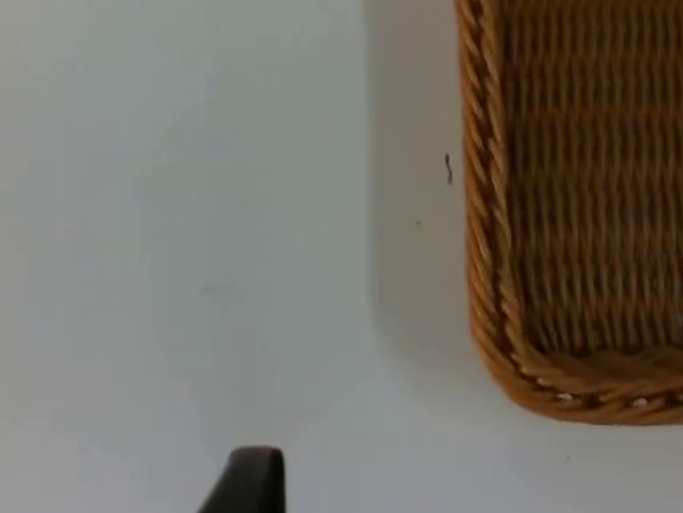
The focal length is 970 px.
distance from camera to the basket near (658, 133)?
Roughly 39.5 centimeters.
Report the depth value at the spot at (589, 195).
Roughly 38.5 centimeters.
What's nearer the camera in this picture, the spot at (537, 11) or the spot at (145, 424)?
The spot at (145, 424).
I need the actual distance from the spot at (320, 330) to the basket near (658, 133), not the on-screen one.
Roughly 15.7 centimeters.
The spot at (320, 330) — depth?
Roughly 36.9 centimeters.
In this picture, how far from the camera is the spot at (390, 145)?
Roughly 39.5 centimeters.
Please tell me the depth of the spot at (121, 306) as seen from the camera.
Roughly 36.2 centimeters.
